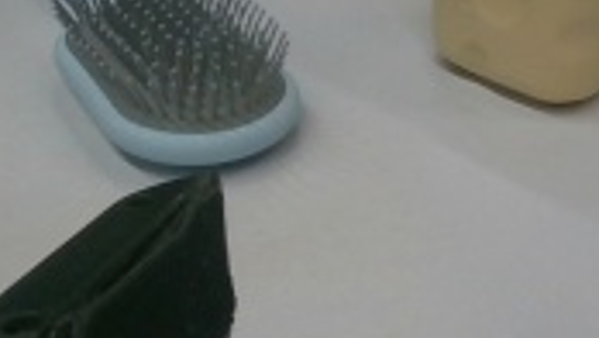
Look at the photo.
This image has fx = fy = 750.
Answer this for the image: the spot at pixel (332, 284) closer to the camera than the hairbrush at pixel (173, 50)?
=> Yes.
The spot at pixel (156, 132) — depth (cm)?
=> Approximately 27 cm.
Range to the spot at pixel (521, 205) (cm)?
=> Approximately 25 cm.
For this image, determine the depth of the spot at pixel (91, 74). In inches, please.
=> Approximately 11 in.
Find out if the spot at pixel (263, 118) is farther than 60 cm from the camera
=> No.
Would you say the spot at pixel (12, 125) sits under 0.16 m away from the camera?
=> No.
